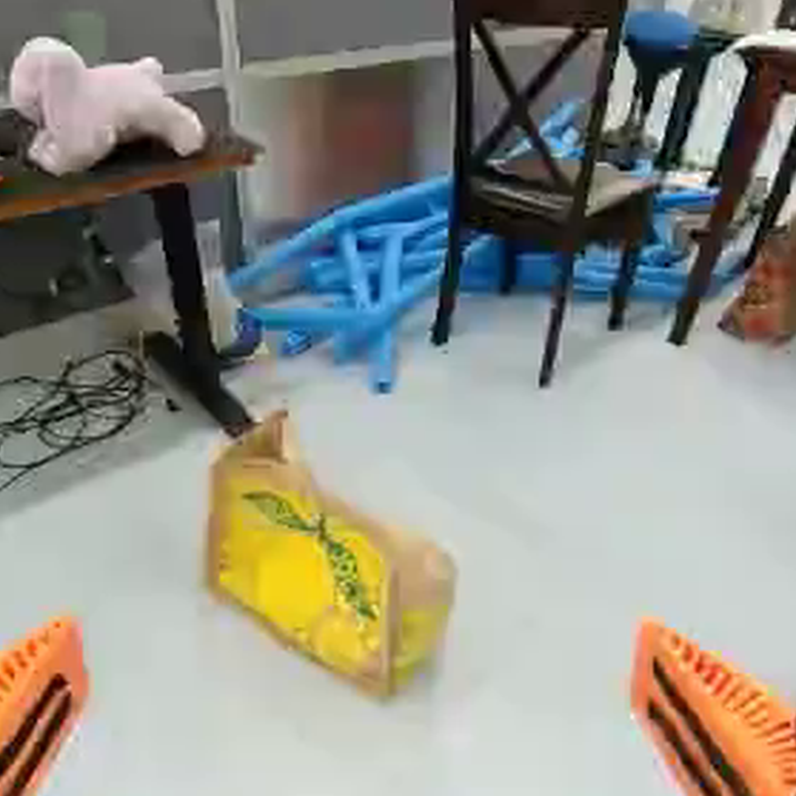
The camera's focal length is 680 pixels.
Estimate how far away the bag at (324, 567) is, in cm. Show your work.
Actual size ~ 46.2 cm
Endpoints: (213, 472), (427, 656)
Apparent size = sqrt((427 - 213)**2 + (656 - 472)**2) = 282 px
Depth = focal length * actual size / apparent size = 680 * 46.2 / 282 = 111.4 cm
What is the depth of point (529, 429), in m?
1.710
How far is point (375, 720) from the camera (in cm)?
110.3
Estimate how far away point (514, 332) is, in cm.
207.5
